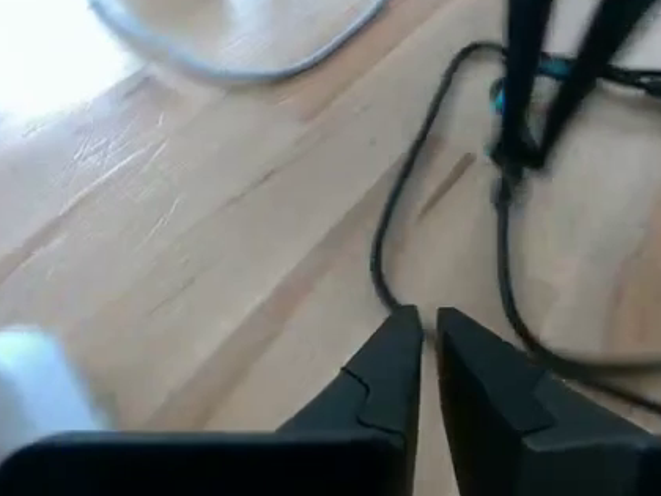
Operator: If you measured straight from point 447,345 to point 235,122 with a ruler, what would you get (cm)?
Robot: Just about 18.3 centimetres.
Operator: If you measured straight from point 565,175 to point 208,74 with a ruler, what would you get (cm)?
Robot: Just about 17.9 centimetres.
Operator: If you measured straight from point 177,29 to point 358,148 with a ruler, what would you get (cm)?
Robot: Just about 12.4 centimetres.
